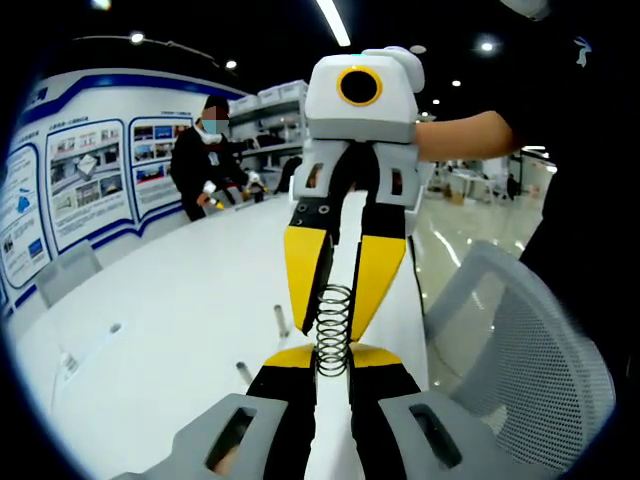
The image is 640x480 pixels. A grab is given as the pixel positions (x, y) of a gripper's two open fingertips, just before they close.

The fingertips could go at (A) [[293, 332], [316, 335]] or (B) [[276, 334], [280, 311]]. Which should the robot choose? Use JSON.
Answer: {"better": "B", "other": "misses"}

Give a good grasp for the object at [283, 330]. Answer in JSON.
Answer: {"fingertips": [[267, 321], [295, 323]]}

